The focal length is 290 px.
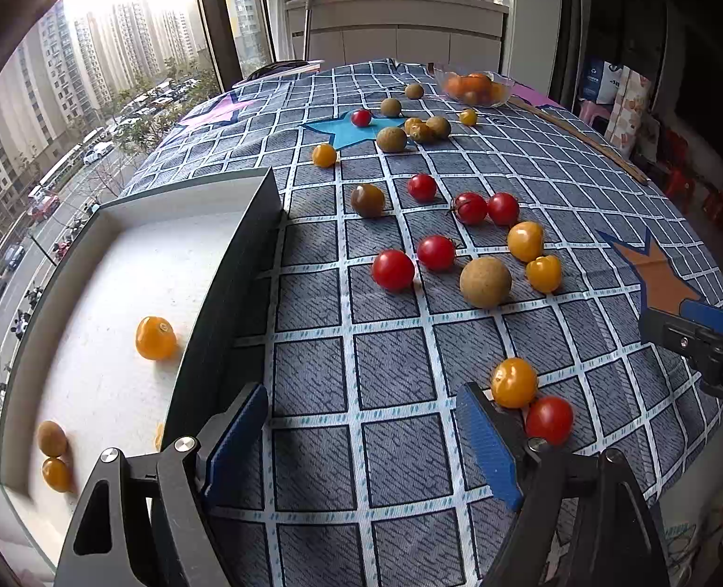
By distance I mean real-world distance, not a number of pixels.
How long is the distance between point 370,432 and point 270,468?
0.046 metres

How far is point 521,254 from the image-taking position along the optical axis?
15.2 centimetres

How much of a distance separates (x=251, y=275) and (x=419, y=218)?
4.33 inches

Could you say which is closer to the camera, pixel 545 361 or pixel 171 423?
pixel 171 423

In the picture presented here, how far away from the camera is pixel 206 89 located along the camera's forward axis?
9.276ft

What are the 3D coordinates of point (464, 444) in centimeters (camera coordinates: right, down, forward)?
(4.3, 6.2, 10.4)

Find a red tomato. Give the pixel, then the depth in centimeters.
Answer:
[549,420], 9.1 centimeters

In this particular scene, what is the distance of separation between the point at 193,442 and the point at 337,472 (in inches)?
2.31

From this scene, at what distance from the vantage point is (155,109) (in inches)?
103.00

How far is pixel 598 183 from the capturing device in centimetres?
22.2

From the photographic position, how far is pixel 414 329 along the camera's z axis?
137 mm

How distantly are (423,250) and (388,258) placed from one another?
0.074ft

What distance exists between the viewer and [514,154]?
0.242 m

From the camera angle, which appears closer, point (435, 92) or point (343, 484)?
point (343, 484)

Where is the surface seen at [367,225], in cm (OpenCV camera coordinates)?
(0.4, -4.3, 18.3)

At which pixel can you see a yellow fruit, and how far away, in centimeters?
(513, 382), 10.3 centimeters

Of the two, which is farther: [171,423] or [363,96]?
[363,96]

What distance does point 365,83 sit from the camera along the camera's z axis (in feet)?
1.373

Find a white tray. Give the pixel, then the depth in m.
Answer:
(124, 269), 0.176 m

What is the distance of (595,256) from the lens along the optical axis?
6.32 inches
